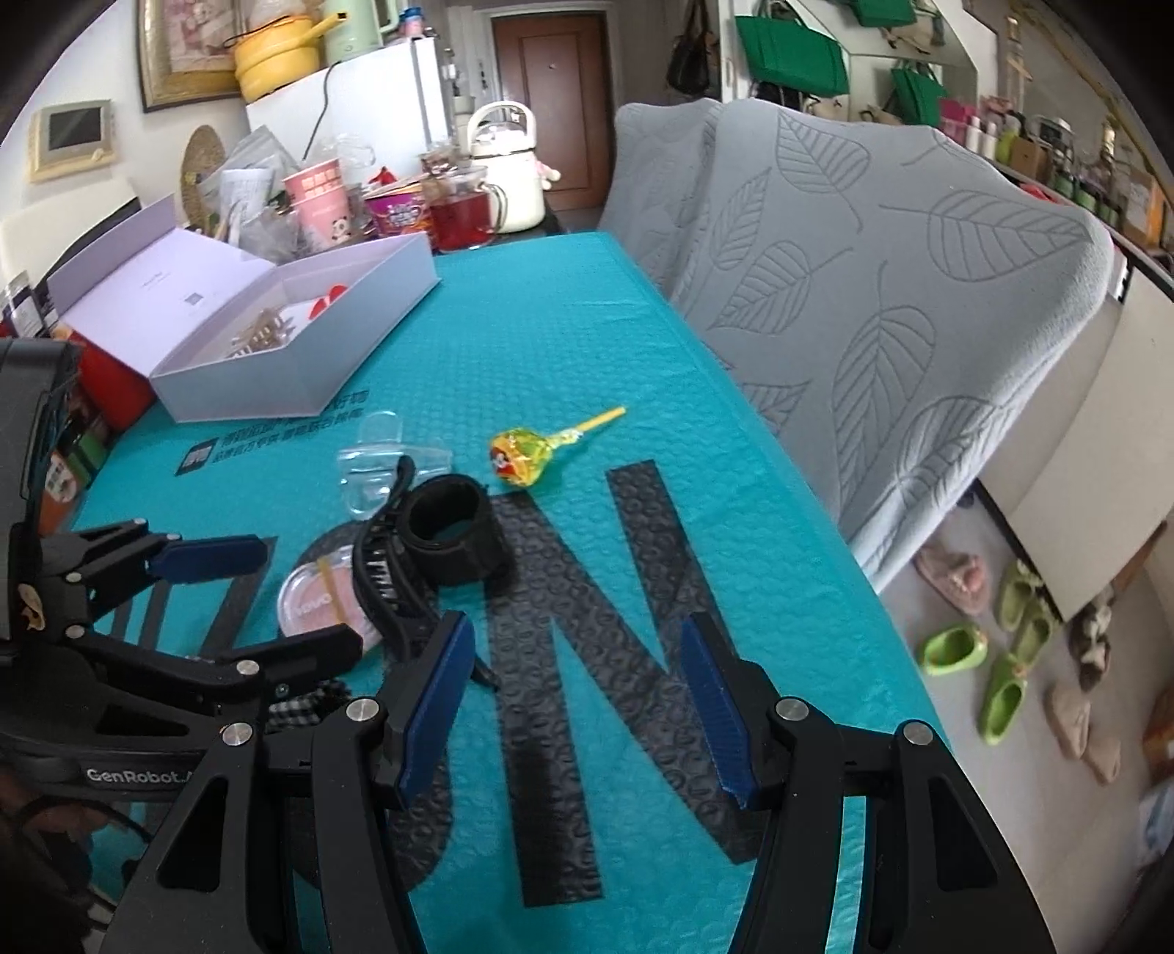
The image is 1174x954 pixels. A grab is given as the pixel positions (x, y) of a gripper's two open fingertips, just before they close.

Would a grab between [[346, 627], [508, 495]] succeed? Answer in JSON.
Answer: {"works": true}

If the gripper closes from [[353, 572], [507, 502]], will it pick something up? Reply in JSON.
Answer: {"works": true}

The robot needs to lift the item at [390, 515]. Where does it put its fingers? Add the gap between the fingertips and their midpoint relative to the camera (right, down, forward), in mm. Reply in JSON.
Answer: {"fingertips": [[349, 572], [517, 507]], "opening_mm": 80, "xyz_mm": [-62, 17, 183]}

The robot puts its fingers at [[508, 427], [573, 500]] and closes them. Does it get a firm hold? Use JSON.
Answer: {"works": true}

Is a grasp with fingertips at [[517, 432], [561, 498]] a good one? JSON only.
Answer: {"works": true}

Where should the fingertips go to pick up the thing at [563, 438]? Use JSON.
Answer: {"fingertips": [[484, 460], [597, 448]]}

